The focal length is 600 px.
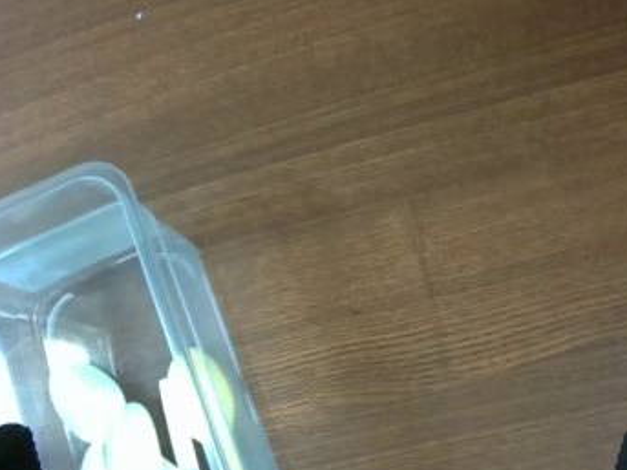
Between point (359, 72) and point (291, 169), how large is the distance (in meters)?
0.072

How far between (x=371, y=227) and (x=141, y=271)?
0.457 ft

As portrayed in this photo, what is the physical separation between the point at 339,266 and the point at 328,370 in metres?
0.058

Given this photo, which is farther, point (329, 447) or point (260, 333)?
point (260, 333)

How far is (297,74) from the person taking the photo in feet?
1.203

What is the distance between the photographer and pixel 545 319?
0.309 m

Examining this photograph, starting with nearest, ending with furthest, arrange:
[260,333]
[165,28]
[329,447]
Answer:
[329,447]
[260,333]
[165,28]

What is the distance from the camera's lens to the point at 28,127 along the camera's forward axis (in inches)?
15.59

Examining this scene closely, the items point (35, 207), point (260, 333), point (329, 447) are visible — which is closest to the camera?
point (35, 207)

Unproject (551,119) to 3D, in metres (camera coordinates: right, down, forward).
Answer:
(0.134, -0.065, 0.331)

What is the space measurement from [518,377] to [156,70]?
287mm

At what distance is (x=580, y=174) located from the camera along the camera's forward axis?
32.1 centimetres

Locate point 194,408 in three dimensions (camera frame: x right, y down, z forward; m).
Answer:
(-0.067, 0.098, 0.334)

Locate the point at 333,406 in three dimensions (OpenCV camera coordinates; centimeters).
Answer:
(1.1, 9.3, 32.0)

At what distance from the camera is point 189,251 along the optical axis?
35.5cm

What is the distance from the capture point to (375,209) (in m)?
0.339

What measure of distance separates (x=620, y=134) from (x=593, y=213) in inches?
1.87

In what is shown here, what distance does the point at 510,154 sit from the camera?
331 mm

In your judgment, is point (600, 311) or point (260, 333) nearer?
point (600, 311)

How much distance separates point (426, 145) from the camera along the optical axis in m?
0.341

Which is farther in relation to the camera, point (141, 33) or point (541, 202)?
point (141, 33)

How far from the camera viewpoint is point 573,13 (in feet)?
1.120
